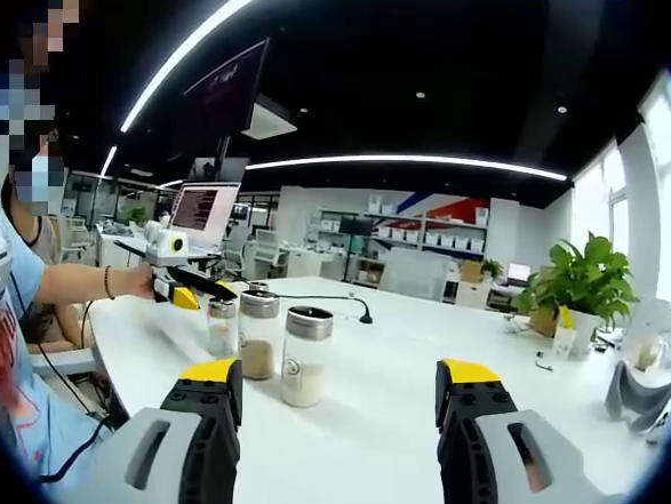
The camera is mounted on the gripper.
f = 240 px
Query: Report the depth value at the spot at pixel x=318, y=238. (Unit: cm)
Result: ~538.9 centimetres.
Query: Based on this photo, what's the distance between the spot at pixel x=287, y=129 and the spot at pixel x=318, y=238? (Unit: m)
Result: ~2.652 metres.
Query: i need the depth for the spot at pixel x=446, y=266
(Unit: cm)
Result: ~146.8 centimetres.
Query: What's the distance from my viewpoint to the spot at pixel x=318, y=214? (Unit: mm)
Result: ~5395 millimetres.
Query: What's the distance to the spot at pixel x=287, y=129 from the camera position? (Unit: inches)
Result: ~128.0 inches.
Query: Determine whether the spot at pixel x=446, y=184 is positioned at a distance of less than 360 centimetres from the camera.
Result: No.
